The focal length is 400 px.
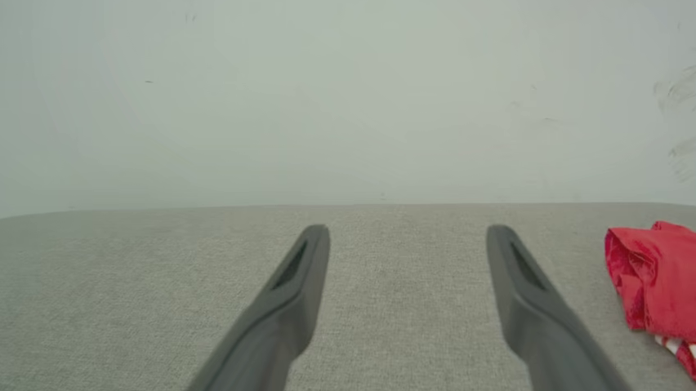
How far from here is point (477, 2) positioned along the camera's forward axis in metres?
0.562

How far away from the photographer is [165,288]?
0.385m

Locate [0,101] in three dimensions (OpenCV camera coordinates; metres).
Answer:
(-0.654, -0.177, 0.831)

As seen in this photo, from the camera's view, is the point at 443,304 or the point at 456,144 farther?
the point at 456,144

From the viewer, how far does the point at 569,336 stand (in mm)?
67

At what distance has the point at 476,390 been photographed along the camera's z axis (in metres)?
0.233

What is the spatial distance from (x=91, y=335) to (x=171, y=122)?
490 millimetres

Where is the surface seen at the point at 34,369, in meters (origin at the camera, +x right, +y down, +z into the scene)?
(-0.229, 0.128, 0.311)

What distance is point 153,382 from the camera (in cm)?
28.2

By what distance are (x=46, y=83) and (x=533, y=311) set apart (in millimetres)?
944

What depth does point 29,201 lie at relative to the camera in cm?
91.3

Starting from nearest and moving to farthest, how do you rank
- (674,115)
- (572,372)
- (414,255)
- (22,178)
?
(572,372) → (414,255) → (674,115) → (22,178)

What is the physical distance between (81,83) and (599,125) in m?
0.879

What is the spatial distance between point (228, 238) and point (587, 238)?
388mm

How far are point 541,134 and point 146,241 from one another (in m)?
0.567

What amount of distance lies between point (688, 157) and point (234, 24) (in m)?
0.737

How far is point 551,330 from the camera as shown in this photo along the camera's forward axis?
0.070 m

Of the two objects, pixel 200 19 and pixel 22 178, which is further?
pixel 22 178

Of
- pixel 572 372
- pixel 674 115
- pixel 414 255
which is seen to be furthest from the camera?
pixel 674 115

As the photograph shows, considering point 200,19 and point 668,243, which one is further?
point 200,19

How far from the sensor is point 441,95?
618 mm

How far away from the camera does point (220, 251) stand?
441 millimetres

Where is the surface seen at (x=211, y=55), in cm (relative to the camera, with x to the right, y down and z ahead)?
(-21.6, -22.6, 68.8)
